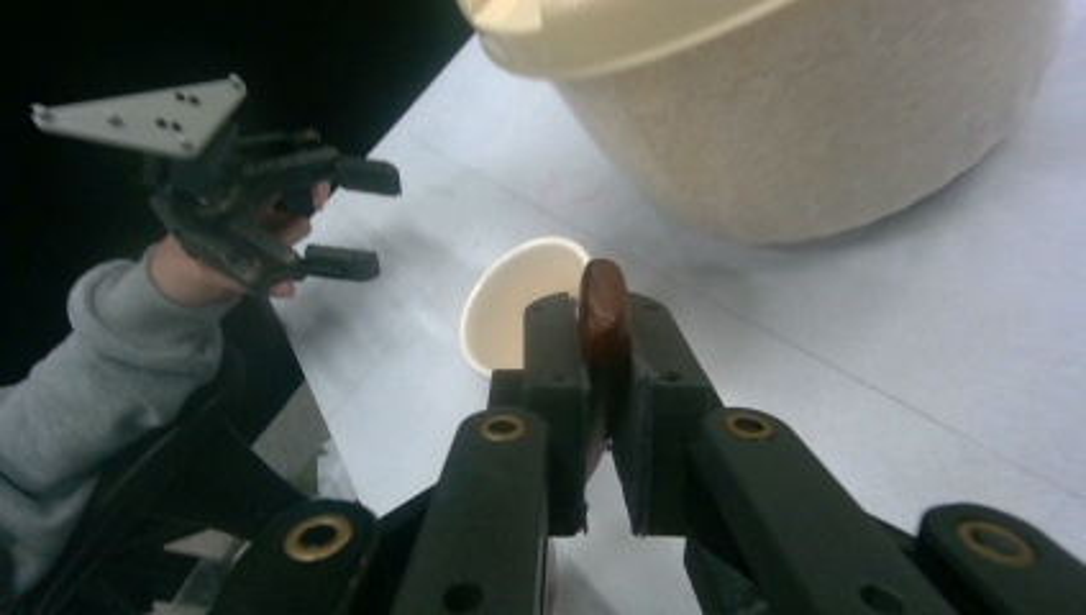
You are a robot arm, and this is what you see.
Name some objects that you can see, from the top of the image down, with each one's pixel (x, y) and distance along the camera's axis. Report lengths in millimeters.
large cream pot: [746, 121], 168 mm
white cup: [490, 331], 237 mm

